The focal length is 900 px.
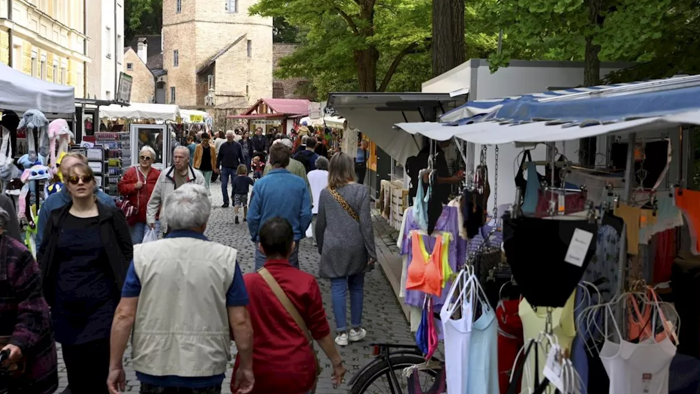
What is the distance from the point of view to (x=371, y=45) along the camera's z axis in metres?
27.0

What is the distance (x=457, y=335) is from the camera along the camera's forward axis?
196 inches

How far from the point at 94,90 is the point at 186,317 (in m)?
38.5

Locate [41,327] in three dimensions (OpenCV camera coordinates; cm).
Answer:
(-155, 66, 452)

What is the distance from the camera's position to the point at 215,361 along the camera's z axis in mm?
4179

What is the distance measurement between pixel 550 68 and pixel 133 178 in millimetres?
5764

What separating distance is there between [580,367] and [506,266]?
91 cm

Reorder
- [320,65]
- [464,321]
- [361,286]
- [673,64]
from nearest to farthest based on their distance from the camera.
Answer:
[464,321] → [361,286] → [673,64] → [320,65]

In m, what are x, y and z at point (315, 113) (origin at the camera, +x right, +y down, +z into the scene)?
(-1.23, -2.98, 32.27)

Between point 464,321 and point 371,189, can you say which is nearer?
point 464,321

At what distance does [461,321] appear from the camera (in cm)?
493

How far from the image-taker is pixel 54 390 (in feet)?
15.5

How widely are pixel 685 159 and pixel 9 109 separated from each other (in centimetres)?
743

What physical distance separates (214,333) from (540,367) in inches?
64.9

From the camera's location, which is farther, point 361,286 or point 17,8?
point 17,8

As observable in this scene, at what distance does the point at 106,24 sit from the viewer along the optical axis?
42367 mm

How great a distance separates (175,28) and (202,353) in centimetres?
7141

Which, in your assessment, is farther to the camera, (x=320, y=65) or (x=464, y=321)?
(x=320, y=65)

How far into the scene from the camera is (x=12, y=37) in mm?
24499

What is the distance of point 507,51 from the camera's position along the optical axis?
420 inches

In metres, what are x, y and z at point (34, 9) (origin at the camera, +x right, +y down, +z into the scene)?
(-9.43, -5.60, 26.90)

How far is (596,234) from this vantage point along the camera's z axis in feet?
13.8

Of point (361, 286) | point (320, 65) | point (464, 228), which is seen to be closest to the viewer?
point (464, 228)
